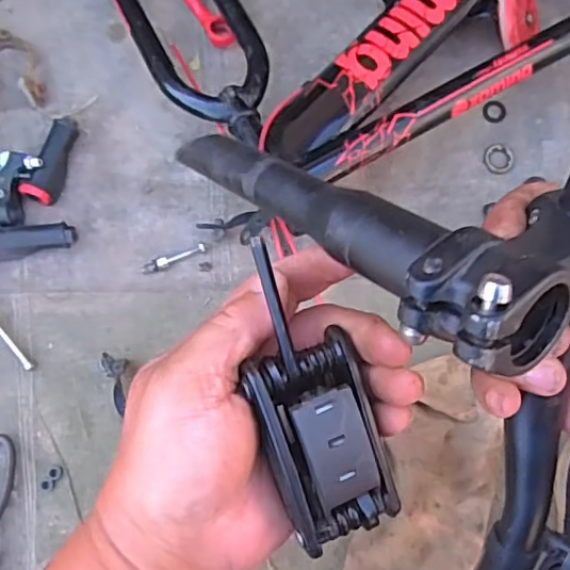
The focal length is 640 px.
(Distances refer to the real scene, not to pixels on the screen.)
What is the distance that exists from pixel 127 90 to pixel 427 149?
373 mm

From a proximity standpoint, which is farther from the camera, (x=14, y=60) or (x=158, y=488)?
(x=14, y=60)

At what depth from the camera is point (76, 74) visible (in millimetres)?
825

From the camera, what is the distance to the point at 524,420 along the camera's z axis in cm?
26.9

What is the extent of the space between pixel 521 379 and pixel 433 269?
0.089 metres

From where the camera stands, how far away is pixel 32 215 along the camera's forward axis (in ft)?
2.552

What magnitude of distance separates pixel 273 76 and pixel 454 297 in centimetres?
68.7

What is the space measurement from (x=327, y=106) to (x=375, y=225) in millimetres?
545

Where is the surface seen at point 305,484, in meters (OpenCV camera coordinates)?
(0.009, 0.080, 0.246)

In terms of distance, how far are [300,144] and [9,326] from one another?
39.0 centimetres

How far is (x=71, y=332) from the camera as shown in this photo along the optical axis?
754 millimetres

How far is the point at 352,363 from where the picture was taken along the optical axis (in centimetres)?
25.2

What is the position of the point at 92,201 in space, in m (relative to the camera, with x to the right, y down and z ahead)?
(-0.221, -0.091, 0.789)

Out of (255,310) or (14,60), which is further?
(14,60)

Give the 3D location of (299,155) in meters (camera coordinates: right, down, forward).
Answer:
(0.021, -0.138, 0.731)

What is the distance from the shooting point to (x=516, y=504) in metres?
0.272

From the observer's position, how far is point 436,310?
0.633 feet

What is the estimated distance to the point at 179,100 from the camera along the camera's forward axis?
759 mm

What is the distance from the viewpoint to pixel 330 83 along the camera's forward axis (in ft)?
2.440

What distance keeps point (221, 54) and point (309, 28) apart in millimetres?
118
